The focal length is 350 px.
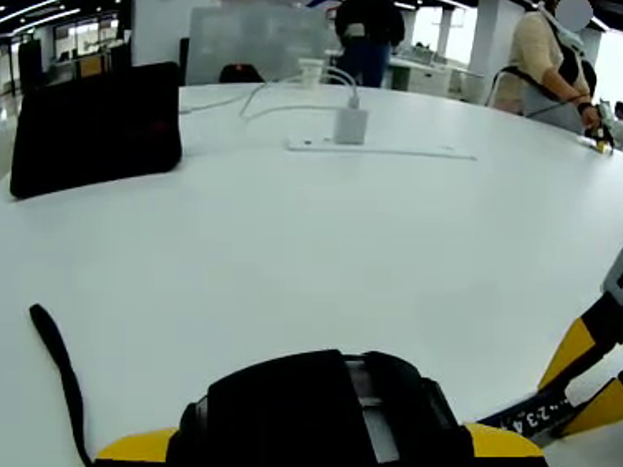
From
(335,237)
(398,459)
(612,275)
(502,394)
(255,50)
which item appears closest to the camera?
(398,459)

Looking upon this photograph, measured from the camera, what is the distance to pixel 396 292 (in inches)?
9.47

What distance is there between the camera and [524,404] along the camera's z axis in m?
0.142

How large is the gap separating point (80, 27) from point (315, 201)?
20.773 feet

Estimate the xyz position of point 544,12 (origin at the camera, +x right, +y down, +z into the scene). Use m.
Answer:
(1.033, -1.066, 1.109)

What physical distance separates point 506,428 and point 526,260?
202mm

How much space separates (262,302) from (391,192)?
8.51 inches

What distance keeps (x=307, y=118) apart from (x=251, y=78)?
1.712ft

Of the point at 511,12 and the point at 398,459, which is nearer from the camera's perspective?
the point at 398,459

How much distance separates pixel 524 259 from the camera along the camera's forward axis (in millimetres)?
290

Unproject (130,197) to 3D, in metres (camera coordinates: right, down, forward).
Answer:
(-0.193, -0.042, 0.338)

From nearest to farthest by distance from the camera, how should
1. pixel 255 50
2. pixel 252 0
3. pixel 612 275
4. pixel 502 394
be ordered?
pixel 612 275
pixel 502 394
pixel 255 50
pixel 252 0

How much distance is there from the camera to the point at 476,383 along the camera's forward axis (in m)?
0.175

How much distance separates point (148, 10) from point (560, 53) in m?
5.109

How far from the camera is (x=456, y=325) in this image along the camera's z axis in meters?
0.215

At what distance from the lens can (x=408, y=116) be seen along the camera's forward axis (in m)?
0.744

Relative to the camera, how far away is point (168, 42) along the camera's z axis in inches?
168.01

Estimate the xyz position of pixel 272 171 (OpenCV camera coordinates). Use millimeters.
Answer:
(-46, -73, 404)

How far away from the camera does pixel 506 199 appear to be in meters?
0.410

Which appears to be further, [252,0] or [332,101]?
[252,0]

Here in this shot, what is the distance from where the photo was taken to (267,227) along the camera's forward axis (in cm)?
30.1

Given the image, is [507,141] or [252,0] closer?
[507,141]

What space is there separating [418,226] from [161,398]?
0.261 meters
